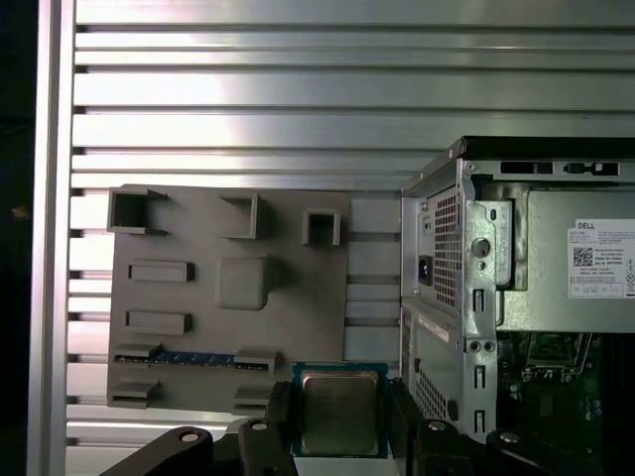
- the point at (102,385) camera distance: 37.1 cm.
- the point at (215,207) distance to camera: 36.6 cm.
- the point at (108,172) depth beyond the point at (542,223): 16.8 cm.
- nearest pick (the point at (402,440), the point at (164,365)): The point at (402,440).
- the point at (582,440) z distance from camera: 34.6 cm.
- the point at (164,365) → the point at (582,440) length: 38.5 cm.
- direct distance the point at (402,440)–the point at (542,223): 14.9 cm.
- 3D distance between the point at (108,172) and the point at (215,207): 11.4 cm.
